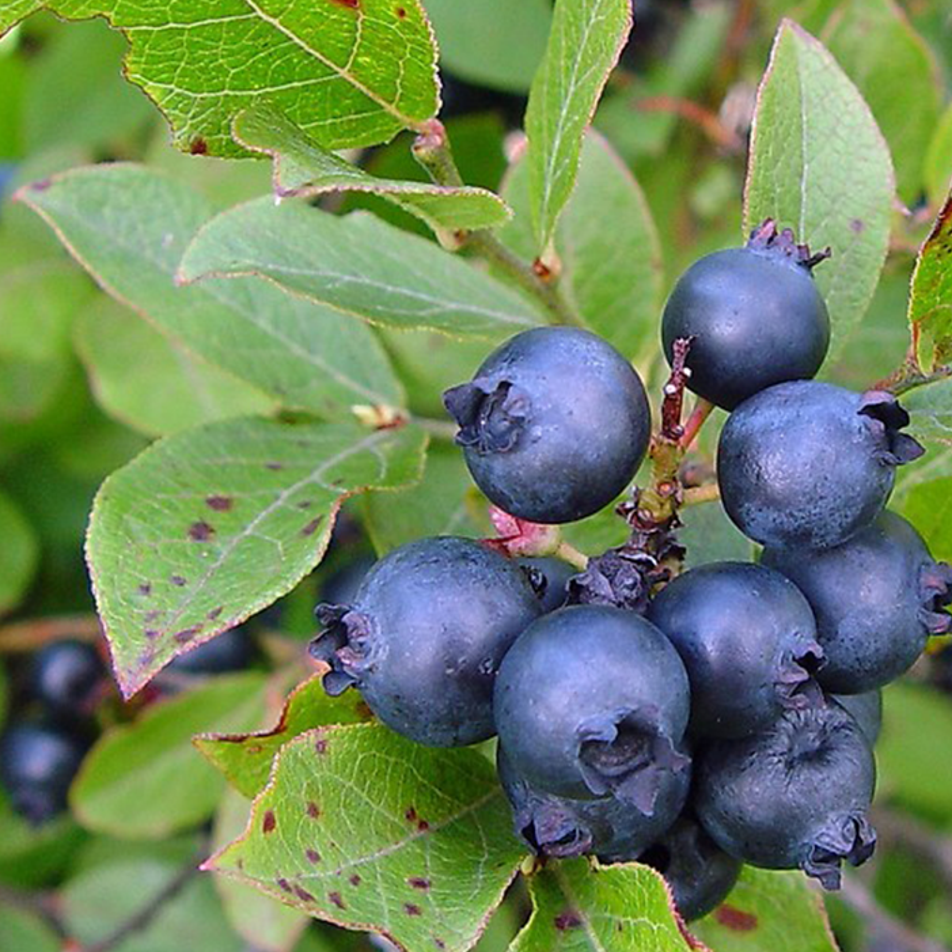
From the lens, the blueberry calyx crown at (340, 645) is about 11.7 cm away.
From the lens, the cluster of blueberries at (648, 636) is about 11.2 cm away.
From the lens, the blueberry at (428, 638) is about 11.4 cm away.
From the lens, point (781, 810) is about 11.6 cm away.
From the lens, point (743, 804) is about 11.7 cm away.
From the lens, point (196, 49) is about 11.8 cm away.
